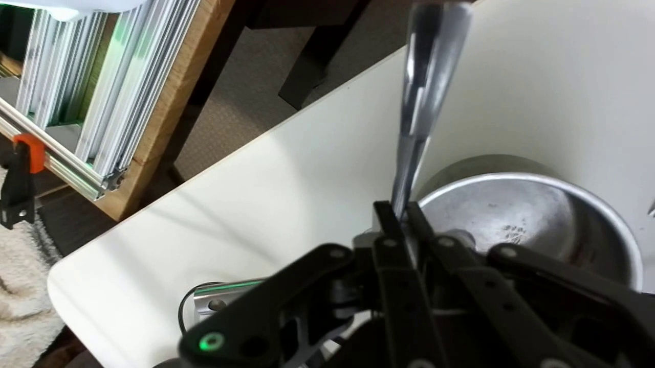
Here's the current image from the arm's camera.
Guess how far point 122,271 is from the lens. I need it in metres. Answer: 0.48
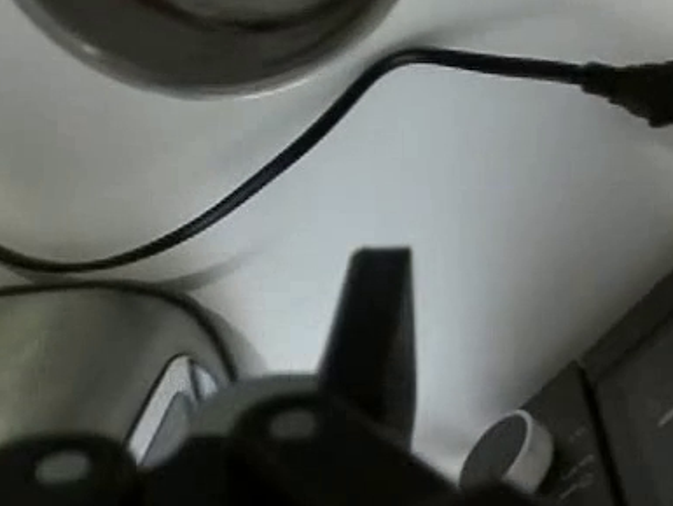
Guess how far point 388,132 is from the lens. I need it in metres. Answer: 0.54
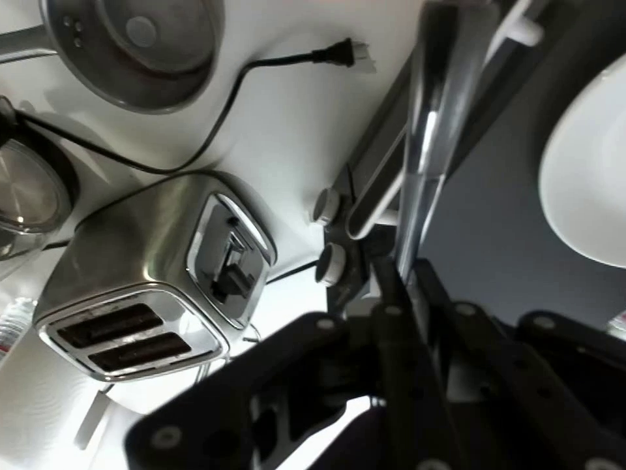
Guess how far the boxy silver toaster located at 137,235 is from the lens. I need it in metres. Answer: 0.55
